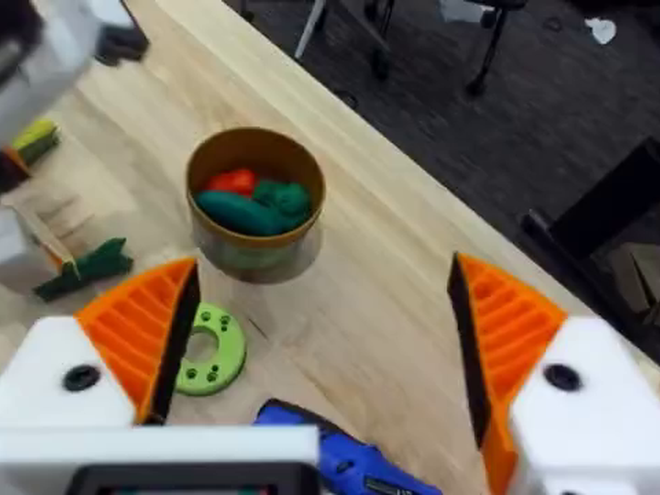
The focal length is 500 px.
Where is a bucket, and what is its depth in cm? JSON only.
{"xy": [253, 149], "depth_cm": 55.2}
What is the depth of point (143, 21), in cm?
73.4
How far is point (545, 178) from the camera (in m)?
1.942
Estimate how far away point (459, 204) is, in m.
0.658
